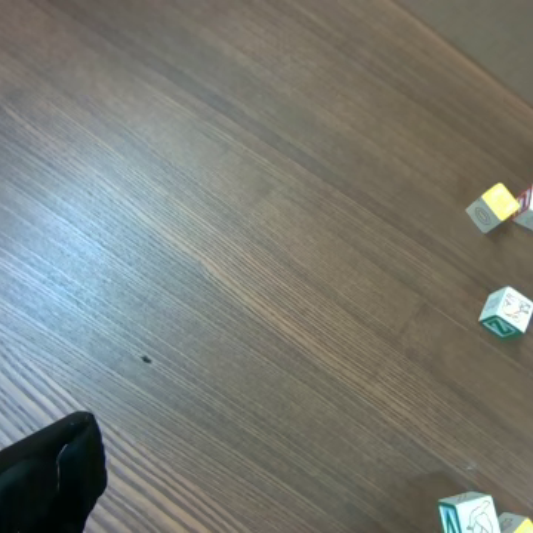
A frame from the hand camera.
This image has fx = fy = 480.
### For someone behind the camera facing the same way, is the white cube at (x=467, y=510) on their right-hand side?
yes

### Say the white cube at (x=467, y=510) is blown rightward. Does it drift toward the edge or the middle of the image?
the edge

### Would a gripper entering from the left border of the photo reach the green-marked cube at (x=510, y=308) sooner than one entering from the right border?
no

